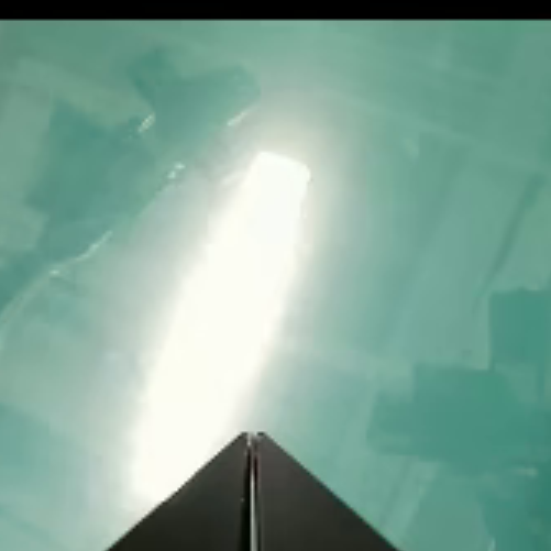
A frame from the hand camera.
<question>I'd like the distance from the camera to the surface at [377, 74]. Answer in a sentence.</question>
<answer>The estimated depth of the surface at [377, 74] from the camera is 11.8 inches.</answer>
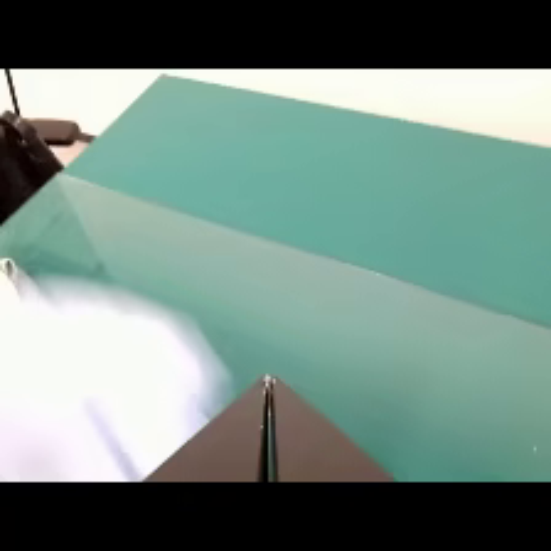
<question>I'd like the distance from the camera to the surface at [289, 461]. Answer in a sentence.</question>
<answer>The estimated depth of the surface at [289, 461] from the camera is 4.6 inches.</answer>
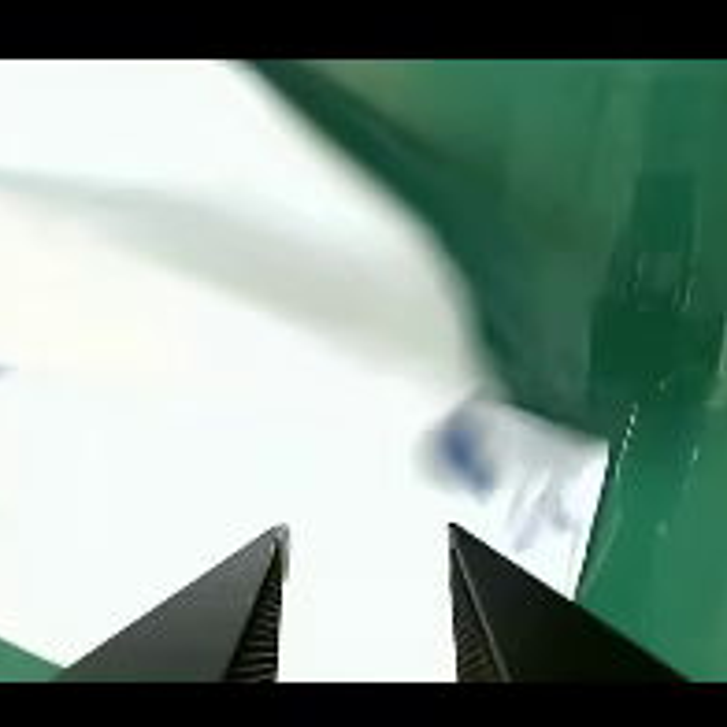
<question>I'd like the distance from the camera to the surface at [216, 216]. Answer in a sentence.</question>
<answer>The estimated depth of the surface at [216, 216] from the camera is 14.0 inches.</answer>
